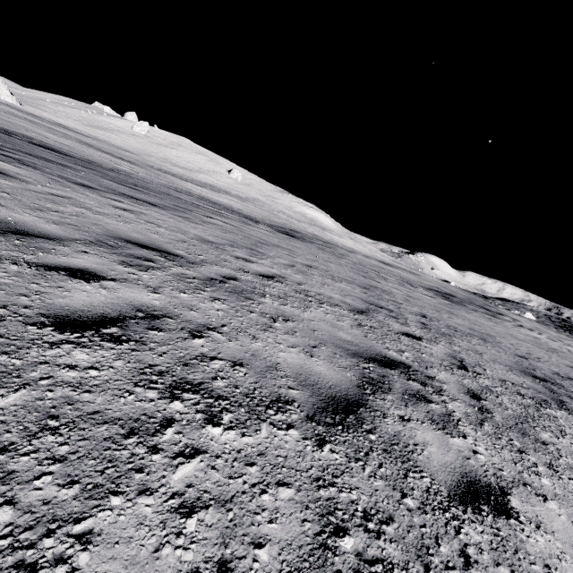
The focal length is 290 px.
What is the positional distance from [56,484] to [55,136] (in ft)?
109

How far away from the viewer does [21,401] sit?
1460 mm

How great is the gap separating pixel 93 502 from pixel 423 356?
4955 millimetres

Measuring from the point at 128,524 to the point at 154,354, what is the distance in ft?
3.98

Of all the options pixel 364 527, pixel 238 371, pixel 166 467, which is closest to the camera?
pixel 166 467

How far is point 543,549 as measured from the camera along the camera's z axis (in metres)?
1.86

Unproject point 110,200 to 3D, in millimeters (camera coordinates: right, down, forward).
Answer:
(-4577, -2224, 7453)

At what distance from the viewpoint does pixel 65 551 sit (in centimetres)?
101

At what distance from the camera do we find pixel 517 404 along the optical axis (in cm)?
448

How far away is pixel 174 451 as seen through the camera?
4.99 ft

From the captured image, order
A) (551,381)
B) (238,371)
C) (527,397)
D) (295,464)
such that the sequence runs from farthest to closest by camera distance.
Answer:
1. (551,381)
2. (527,397)
3. (238,371)
4. (295,464)

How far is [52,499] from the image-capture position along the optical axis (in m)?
1.13

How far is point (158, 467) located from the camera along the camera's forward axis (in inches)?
55.4

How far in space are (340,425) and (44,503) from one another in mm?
1814

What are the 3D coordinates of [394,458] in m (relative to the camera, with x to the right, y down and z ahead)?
(0.81, 1.29, 2.14)

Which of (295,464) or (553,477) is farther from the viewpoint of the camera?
(553,477)

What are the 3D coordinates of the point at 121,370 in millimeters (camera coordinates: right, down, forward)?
(-1114, 564, 1932)

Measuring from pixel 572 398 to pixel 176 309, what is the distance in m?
8.40

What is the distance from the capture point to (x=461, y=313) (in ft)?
49.7

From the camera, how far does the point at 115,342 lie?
7.14 feet

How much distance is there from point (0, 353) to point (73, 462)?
36.4 inches

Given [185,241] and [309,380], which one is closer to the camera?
[309,380]

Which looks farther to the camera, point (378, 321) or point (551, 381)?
point (551, 381)
